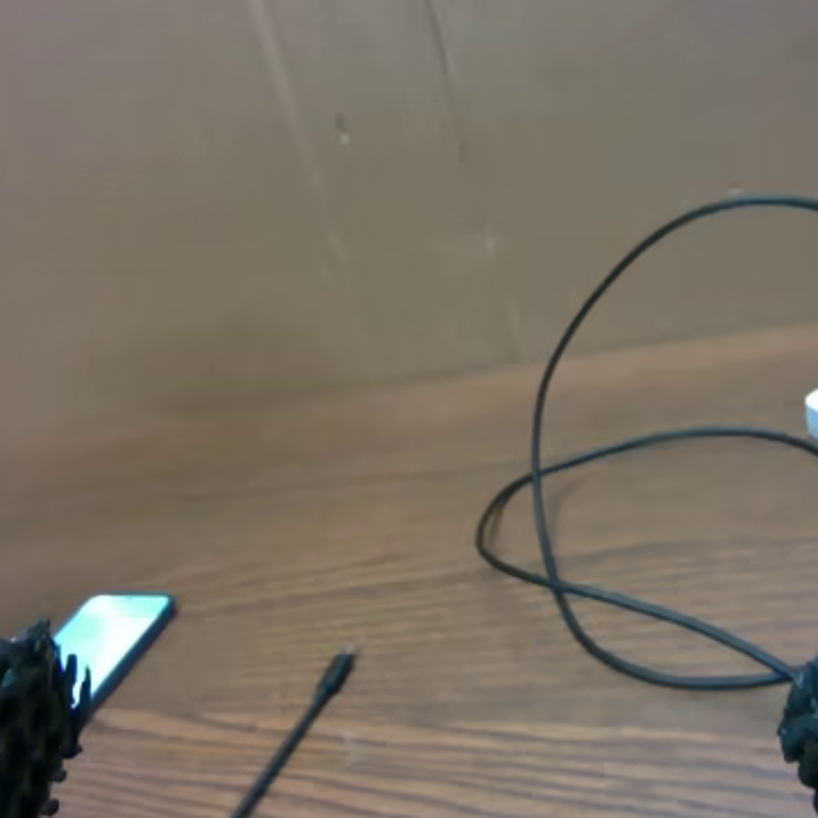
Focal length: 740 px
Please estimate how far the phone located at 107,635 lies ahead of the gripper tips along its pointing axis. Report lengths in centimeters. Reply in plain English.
Still 28.1 centimeters.
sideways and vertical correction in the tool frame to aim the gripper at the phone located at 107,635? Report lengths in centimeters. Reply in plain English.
Go 21.5 centimeters to the left and 24.7 centimeters down.
